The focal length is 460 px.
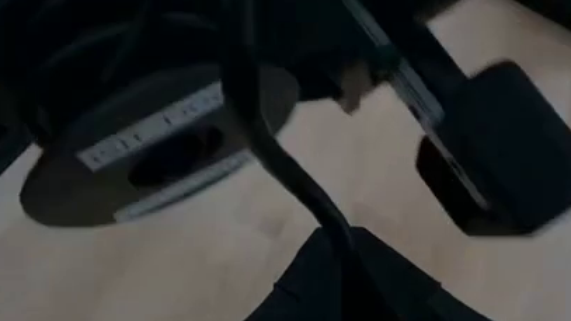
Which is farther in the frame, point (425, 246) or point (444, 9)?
point (425, 246)

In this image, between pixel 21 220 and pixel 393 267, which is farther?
pixel 21 220

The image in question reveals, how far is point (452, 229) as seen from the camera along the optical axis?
1.308 feet

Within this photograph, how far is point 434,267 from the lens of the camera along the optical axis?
1.244 ft

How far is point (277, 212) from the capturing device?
1.222 ft

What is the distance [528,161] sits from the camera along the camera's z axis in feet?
0.345

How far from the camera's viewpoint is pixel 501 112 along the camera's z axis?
0.108 meters

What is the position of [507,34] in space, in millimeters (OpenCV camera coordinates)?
(265, -151, 535)

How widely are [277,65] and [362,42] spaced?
0.026 meters

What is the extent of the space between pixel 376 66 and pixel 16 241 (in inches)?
11.86

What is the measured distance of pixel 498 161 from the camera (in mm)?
107

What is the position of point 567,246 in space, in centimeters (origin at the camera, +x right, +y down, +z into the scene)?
(26.5, 8.0, 41.7)

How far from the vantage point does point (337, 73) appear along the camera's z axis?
13.7 centimetres

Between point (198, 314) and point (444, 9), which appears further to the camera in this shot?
point (198, 314)

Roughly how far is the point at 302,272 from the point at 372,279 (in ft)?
0.038

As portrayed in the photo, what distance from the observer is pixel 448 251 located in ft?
1.274

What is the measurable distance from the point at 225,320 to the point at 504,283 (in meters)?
0.239

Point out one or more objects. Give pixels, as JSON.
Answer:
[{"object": "cord", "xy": [254, 93]}]
